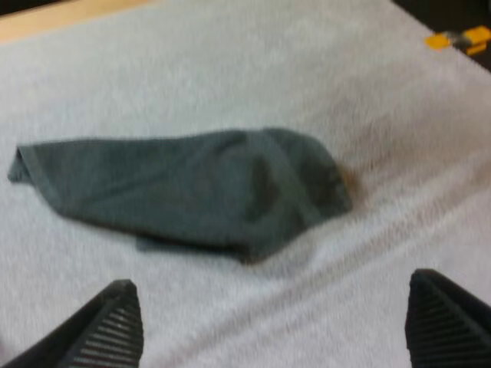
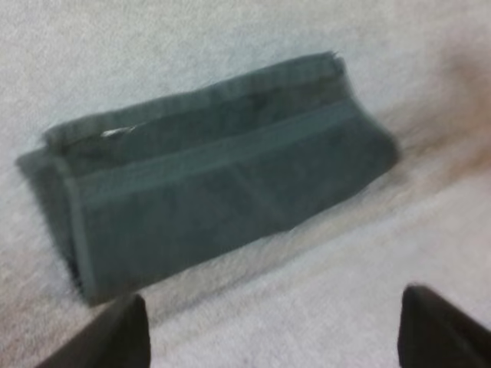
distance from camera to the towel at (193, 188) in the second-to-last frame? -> 46.7 cm.
